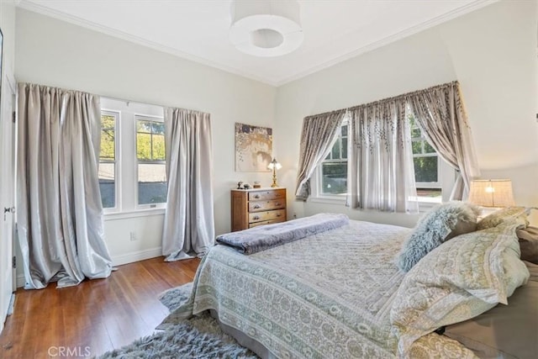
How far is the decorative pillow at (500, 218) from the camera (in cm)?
147.8
